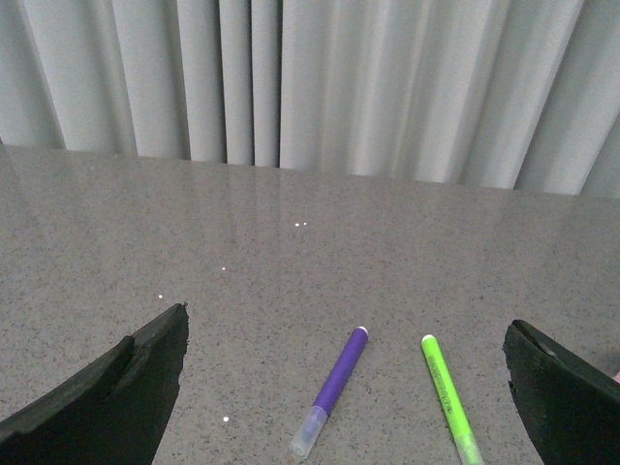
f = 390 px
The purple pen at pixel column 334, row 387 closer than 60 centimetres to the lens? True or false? True.
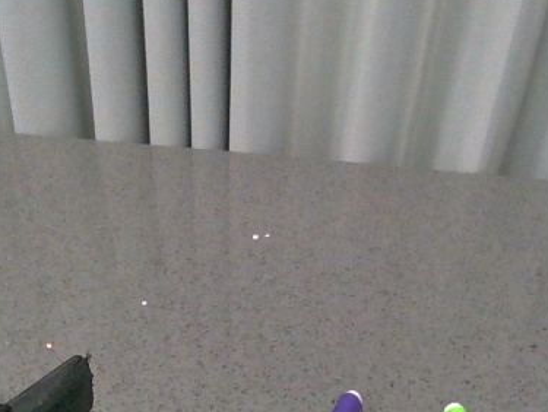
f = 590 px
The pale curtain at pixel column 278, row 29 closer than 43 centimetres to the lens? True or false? False.
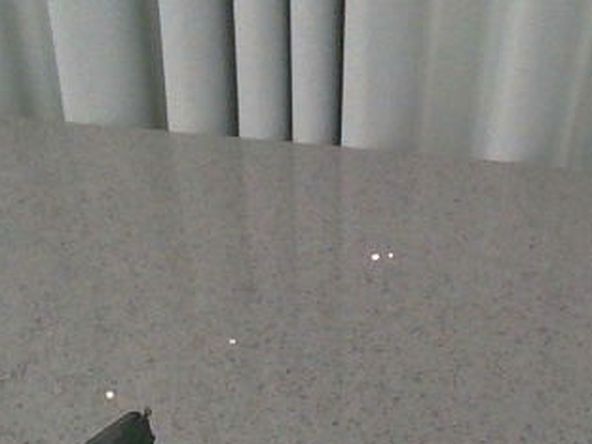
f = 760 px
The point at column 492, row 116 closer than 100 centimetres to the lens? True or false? True.
